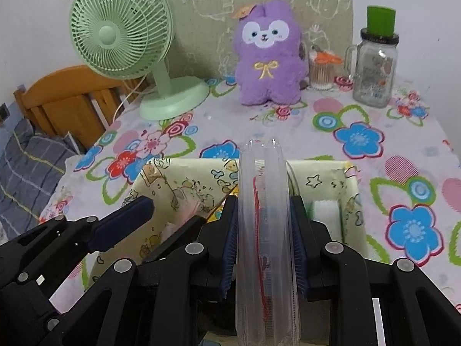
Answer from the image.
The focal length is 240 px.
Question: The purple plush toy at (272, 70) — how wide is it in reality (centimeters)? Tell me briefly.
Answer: That'd be about 12.0 centimetres.

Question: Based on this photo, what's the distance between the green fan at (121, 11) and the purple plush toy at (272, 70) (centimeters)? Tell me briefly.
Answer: I'd say 28.5 centimetres.

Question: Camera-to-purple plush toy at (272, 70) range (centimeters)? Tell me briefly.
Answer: I'd estimate 41.6 centimetres.

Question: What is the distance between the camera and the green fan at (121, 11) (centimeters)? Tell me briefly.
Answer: Its depth is about 27.6 centimetres.

